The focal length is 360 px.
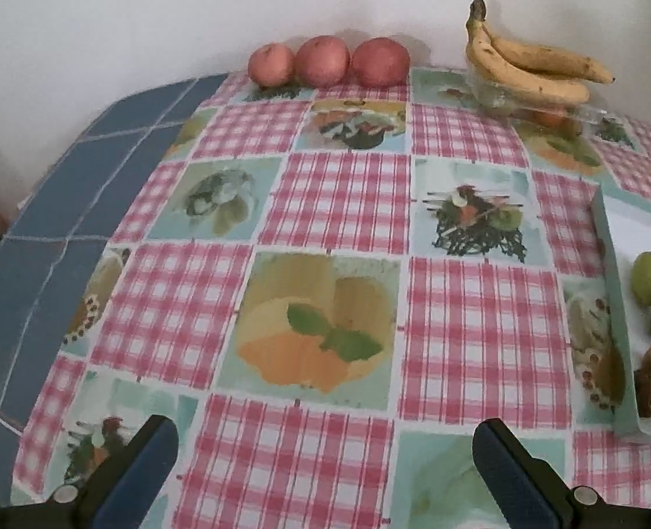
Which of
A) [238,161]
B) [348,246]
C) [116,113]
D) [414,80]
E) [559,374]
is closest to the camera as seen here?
[559,374]

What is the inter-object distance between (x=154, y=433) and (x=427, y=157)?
0.336 metres

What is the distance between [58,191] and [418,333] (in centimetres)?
53.7

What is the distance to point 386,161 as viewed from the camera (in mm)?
342

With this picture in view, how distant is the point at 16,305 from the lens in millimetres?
299

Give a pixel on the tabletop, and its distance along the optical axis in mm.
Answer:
[340, 196], 321 mm

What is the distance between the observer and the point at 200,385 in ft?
0.744

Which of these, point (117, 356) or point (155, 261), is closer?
point (117, 356)

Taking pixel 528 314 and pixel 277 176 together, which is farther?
pixel 277 176

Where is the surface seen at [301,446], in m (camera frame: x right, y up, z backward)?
(-0.014, -0.110, -0.195)

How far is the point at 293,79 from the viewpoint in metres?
0.487

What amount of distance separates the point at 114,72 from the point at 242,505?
2.557 feet

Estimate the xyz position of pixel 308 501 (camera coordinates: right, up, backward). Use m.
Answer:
(-0.010, -0.136, -0.173)

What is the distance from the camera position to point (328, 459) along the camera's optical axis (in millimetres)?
188

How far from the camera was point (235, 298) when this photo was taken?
0.873ft

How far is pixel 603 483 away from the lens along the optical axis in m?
0.148

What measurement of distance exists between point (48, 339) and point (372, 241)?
0.320 meters

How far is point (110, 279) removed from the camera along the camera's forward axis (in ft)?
0.976
